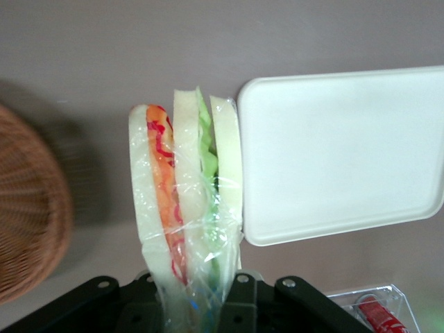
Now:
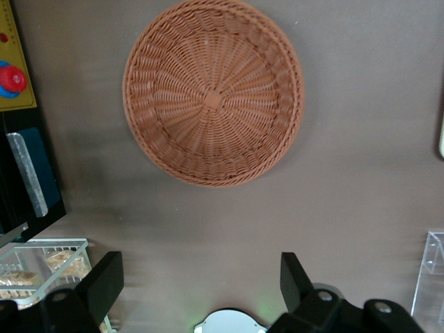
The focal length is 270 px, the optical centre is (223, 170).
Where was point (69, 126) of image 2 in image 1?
out of view
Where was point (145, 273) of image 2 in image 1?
out of view
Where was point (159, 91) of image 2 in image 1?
out of view
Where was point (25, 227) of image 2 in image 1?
out of view
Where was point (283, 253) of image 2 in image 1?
on the gripper
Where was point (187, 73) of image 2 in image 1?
out of view
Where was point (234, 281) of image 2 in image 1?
out of view
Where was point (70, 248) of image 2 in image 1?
out of view
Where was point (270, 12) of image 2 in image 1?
[22, 86]
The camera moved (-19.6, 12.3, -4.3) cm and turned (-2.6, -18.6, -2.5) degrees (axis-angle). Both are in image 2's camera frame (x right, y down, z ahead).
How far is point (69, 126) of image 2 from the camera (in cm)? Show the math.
Same point in image 1: out of view, so can't triangulate
Estimated depth ≈ 53.5 cm
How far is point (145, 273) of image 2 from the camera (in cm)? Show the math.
Same point in image 1: out of view, so can't triangulate
Estimated depth ≈ 64.7 cm
